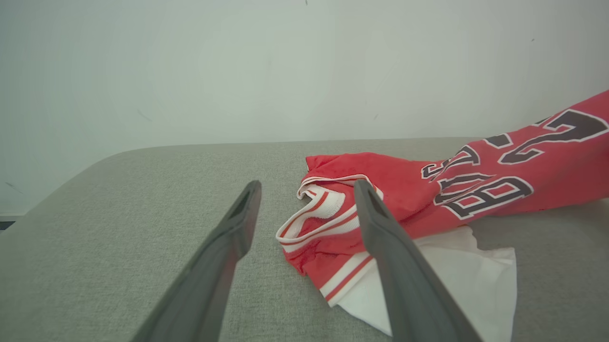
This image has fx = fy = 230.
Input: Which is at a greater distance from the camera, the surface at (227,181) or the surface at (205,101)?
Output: The surface at (205,101).
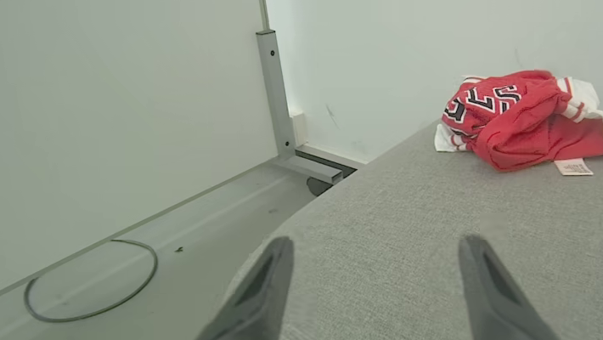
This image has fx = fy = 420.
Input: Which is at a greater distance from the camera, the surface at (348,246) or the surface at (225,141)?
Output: The surface at (225,141).
